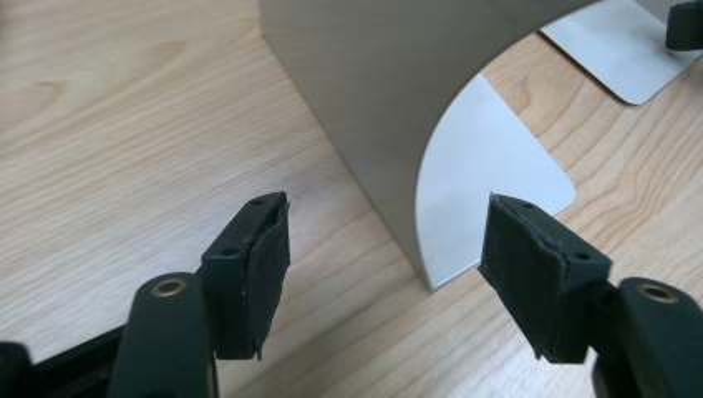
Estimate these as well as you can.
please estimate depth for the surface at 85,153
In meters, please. 0.128
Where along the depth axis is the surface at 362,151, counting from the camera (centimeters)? 12.4
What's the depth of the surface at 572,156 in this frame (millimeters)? 162
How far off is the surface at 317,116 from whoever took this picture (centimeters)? 14.8
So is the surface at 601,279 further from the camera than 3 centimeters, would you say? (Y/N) Y
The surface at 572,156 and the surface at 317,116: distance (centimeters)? 11.6
